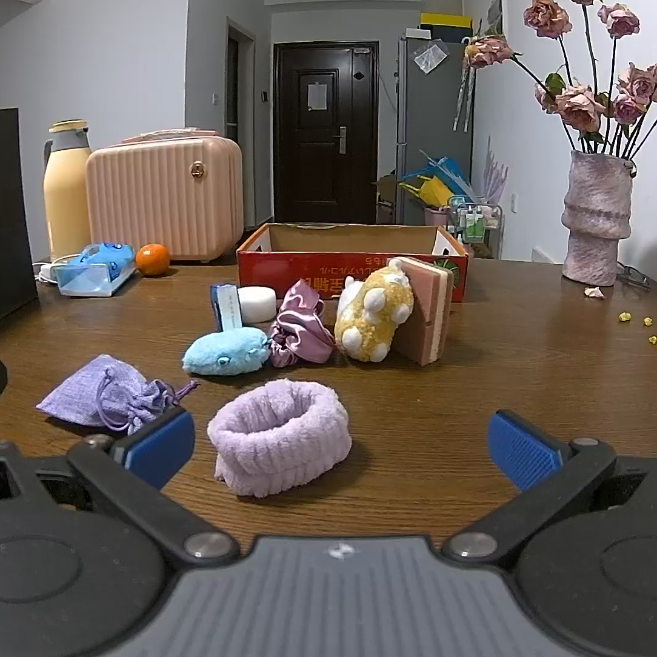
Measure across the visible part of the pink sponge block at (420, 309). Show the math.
Actual size ≈ 10.9 cm
Endpoints: (419, 260), (423, 365)
Apparent size = √((423 − 419)² + (365 − 260)²) = 105 px
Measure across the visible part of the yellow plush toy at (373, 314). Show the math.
Actual size ≈ 10.1 cm
Endpoints: (362, 362), (386, 265)
Apparent size = √((386 − 362)² + (362 − 265)²) = 100 px
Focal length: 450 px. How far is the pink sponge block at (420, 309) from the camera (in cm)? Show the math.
Distance = focal length × actual size ÷ apparent size = 450 × 10.9 ÷ 105 = 46.7 cm
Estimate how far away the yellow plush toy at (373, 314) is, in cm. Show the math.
Distance = focal length × actual size ÷ apparent size = 450 × 10.1 ÷ 100 = 45.5 cm
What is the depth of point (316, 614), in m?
0.043
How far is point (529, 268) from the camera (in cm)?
83.5
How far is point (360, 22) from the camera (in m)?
4.332
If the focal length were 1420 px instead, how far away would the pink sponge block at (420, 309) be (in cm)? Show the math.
Distance = focal length × actual size ÷ apparent size = 1420 × 10.9 ÷ 105 = 147.4 cm
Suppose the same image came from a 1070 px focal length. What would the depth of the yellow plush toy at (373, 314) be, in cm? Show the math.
Distance = focal length × actual size ÷ apparent size = 1070 × 10.1 ÷ 100 = 108.1 cm
